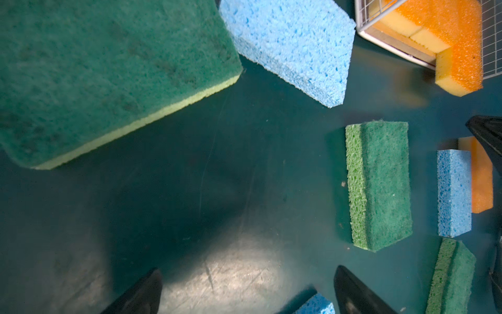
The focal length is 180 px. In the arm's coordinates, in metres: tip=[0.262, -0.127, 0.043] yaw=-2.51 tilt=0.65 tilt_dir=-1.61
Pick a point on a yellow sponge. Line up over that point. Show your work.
Yellow sponge: pixel (452, 81)
Where the gripper would land: (229, 244)
Offset right in the picture ≈ 0.260 m
Offset up in the picture ≈ 0.146 m
Picture right, in the arm's axes = (cos(yaw), sin(yaw)) = (cos(-2.51), sin(-2.51)) = (-0.807, -0.590)
Picture up, in the arm's axes = (-sin(yaw), cos(yaw)) = (0.590, -0.807)
Move = offset right · picture right + offset up · picture up = 0.260 · (-0.807, -0.590) + 0.146 · (0.590, -0.807) = (-0.124, -0.271) m
Goal = tip + move = (0.262, -0.127) + (-0.124, -0.271) = (0.138, -0.398) m
Length of the move = √((-0.124)² + (-0.271)²) = 0.298 m
Lined up already (within 0.02 m)? 0.298 ≥ 0.02, so no
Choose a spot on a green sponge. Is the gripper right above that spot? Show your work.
Green sponge: pixel (377, 140)
Where the gripper would land: (229, 244)
Offset right in the picture ≈ 0.135 m
Offset up in the picture ≈ 0.074 m
Picture right, in the arm's axes = (cos(yaw), sin(yaw)) = (cos(-2.51), sin(-2.51)) = (-0.807, -0.590)
Picture up, in the arm's axes = (-sin(yaw), cos(yaw)) = (0.590, -0.807)
Move = offset right · picture right + offset up · picture up = 0.135 · (-0.807, -0.590) + 0.074 · (0.590, -0.807) = (-0.065, -0.139) m
Goal = tip + move = (0.262, -0.127) + (-0.065, -0.139) = (0.197, -0.266) m
Length of the move = √((-0.065)² + (-0.139)²) = 0.153 m
Lined up (within 0.02 m)? 0.153 ≥ 0.02, so no
